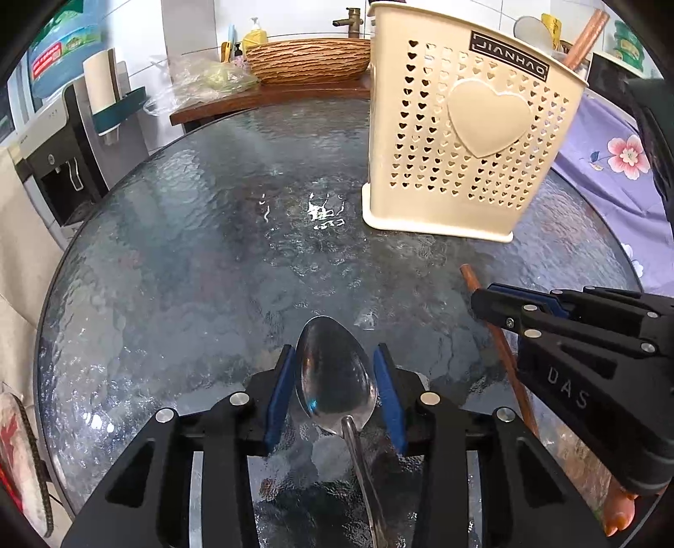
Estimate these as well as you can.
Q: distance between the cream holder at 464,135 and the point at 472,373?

137 mm

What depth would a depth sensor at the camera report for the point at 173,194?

228 mm

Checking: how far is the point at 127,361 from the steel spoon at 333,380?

136 mm

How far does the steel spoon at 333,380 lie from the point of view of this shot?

112 mm

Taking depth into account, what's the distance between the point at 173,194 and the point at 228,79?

576 mm

